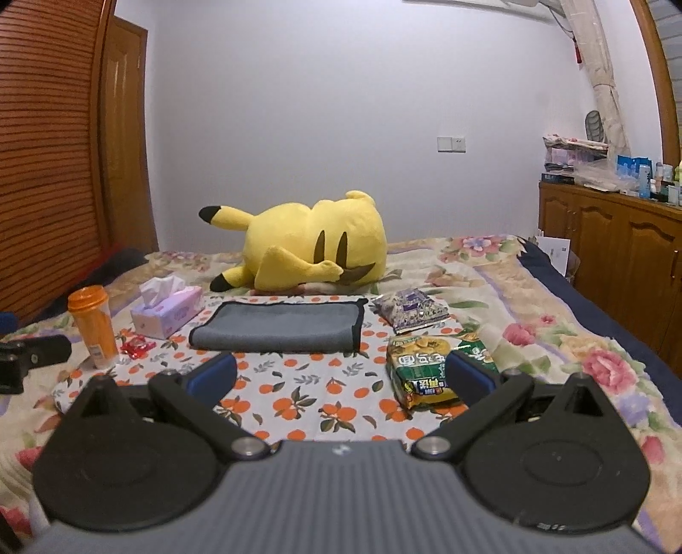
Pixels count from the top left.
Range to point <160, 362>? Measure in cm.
46.3 cm.
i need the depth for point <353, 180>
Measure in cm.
Somewhere near 176.2 cm.
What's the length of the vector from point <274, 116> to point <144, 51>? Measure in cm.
It comes to 121.7 cm.
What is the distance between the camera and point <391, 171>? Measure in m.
Around 1.728 m.
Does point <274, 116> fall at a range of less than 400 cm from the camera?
yes
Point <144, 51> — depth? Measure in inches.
The camera is 57.4 in from point <144, 51>.
